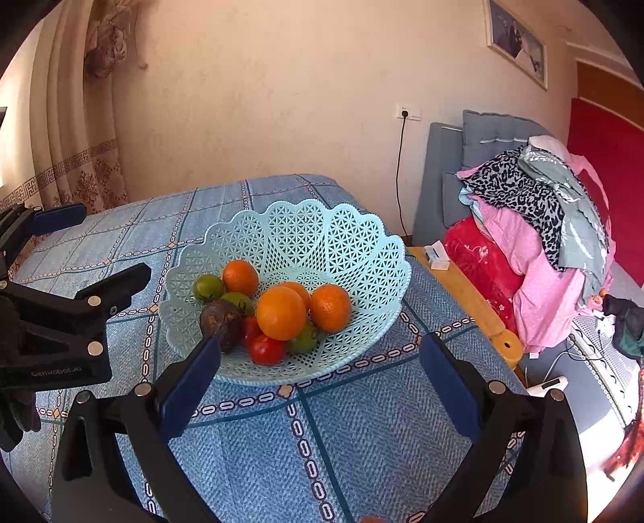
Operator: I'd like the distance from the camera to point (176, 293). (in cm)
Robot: I'd estimate 19.8cm.
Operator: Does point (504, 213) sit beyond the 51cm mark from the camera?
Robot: Yes
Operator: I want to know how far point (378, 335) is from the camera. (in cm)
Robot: Close to 14.2cm.
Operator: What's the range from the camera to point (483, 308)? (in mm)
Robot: Somewhere near 839mm.
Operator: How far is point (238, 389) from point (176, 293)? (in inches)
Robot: It's about 4.0in.
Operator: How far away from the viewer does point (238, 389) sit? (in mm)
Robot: 168mm from the camera.
